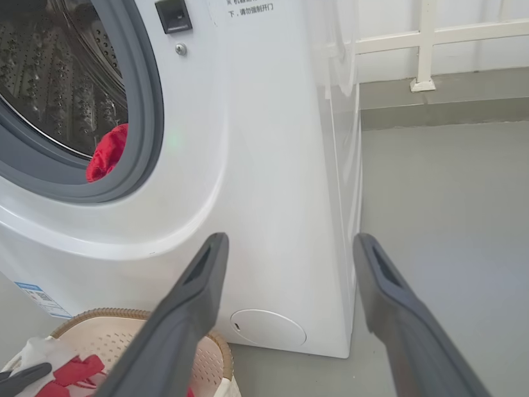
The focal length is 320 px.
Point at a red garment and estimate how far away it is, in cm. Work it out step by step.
Position in the image: (108, 152)
Opposite edges: (95, 181), (121, 124)
Size in pixels = sqrt((121 - 95)^2 + (181 - 124)^2) = 63 px
Physical size: about 6.8 cm
Distance = focal length * physical size / size in pixels = 320 * 6.8 / 63 = 34.5 cm
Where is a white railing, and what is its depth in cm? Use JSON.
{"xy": [427, 36], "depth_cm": 79.2}
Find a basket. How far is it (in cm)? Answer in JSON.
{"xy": [99, 331], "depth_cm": 42.5}
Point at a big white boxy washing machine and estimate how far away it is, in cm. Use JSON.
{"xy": [34, 52], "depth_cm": 50.6}
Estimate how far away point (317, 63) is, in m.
0.200
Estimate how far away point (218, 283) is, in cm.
8.8
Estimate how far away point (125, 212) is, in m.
0.352
